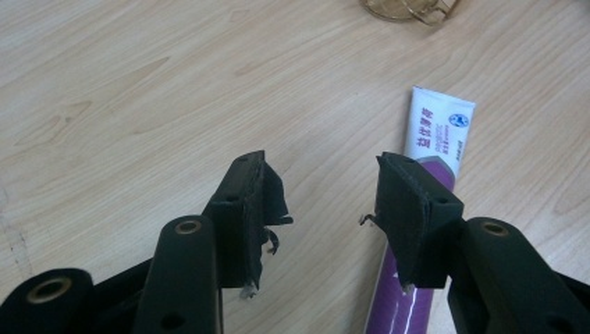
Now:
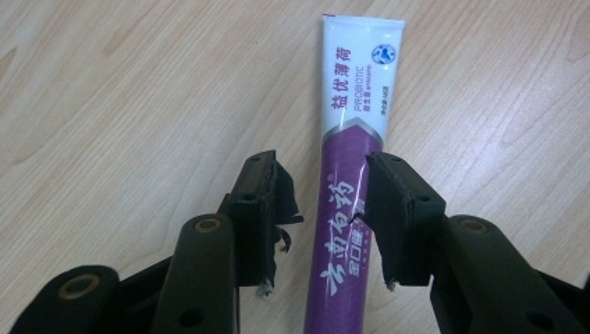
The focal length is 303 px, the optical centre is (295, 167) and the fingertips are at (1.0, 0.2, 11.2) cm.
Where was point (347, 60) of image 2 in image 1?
[430, 118]
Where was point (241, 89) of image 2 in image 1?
[337, 122]
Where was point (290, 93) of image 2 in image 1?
[377, 133]
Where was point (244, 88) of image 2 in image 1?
[340, 122]
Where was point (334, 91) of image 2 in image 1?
[420, 134]
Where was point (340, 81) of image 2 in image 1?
[424, 129]
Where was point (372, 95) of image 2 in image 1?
[449, 144]
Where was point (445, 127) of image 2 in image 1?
[505, 187]
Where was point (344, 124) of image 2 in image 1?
[426, 158]
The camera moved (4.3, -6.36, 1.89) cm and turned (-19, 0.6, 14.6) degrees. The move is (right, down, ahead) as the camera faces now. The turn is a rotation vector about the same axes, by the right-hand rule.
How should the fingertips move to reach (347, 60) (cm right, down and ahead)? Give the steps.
Same point in image 1: (430, 118)
Lens distortion: small
Without the rotation = (430, 118) rotated by (19, -0.6, -14.6) degrees = (412, -33)
Shift in y = -33 - 60 = -93 px
Pixels from centre = -33 - 167 = -200 px
Depth = (focal length * move down - pixels from centre * move ahead) / shift = (303 * (-6.36) - (-200) * 1.89) / (-93) = (-1927.08 - (-378)) / (-93) = -1549.08 / (-93) = 16.7 cm
Right of the camera = (x - centre x) * depth / focal length = (347 - 295) * 16.7 / 303 = 2.9 cm
Down from the camera = (y - centre y) * depth / focal length = (60 - 167) * 16.7 / 303 = -5.9 cm
Offset = (right, down, depth) - fingertips = (2.9, -5.9, 16.7) - (1.0, 0.2, 11.2) = (1.9, -6.1, 5.5) cm
Would the fingertips close on that exact spot? no
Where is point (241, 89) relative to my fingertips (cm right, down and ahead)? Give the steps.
Same point in image 1: (337, 122)
Lens distortion: small
Without the rotation = (337, 122) rotated by (19, -0.6, -14.6) degrees = (311, 0)
Shift in y = 0 - 89 = -89 px
Pixels from centre = 0 - 167 = -167 px
Depth = (focal length * move down - pixels from centre * move ahead) / shift = (303 * (-6.36) - (-167) * 1.89) / (-89) = (-1927.08 - (-315.63)) / (-89) = -1611.45 / (-89) = 18.1 cm
Right of the camera = (x - centre x) * depth / focal length = (241 - 295) * 18.1 / 303 = -3.2 cm
Down from the camera = (y - centre y) * depth / focal length = (89 - 167) * 18.1 / 303 = -4.7 cm
Offset = (right, down, depth) - fingertips = (-3.2, -4.7, 18.1) - (1.0, 0.2, 11.2) = (-4.2, -4.9, 6.9) cm
Would the fingertips close on that exact spot? no
